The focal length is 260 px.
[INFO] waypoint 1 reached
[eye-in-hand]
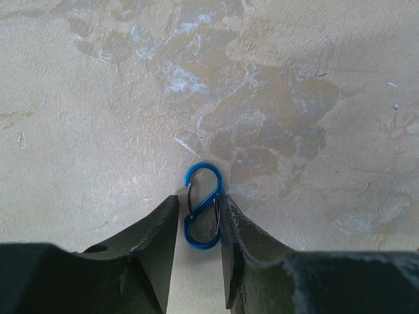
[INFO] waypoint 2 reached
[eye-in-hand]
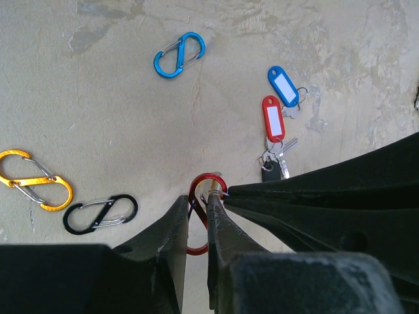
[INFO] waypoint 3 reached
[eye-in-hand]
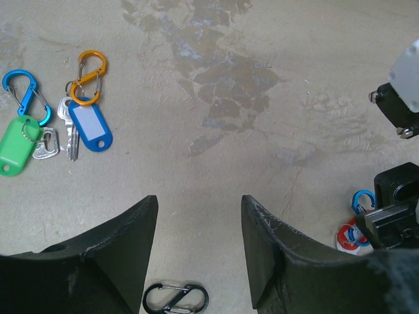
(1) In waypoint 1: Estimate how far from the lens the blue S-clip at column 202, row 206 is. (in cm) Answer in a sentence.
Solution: Its depth is about 15.2 cm.
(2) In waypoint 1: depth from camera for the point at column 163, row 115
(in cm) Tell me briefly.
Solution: Roughly 15.0 cm from the viewpoint.
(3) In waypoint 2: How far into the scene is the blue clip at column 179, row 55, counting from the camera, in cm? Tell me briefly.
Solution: Around 20.9 cm.
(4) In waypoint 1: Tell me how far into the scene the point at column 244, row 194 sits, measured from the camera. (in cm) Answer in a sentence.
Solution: The camera is 15.2 cm from the point at column 244, row 194.
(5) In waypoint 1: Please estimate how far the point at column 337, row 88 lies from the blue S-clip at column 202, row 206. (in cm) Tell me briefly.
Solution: About 10.5 cm.
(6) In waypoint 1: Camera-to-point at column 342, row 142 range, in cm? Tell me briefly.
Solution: About 14.8 cm from the camera.
